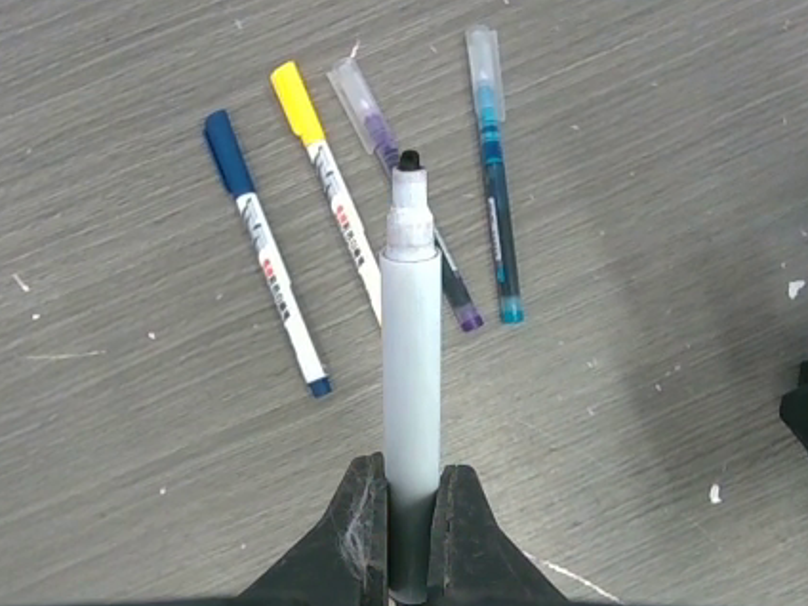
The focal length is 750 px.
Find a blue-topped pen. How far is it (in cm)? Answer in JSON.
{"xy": [483, 40], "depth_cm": 35.1}
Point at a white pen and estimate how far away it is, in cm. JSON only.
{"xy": [410, 267], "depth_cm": 11.0}
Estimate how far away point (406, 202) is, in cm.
10.4
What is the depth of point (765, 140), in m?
0.359
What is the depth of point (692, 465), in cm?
35.3
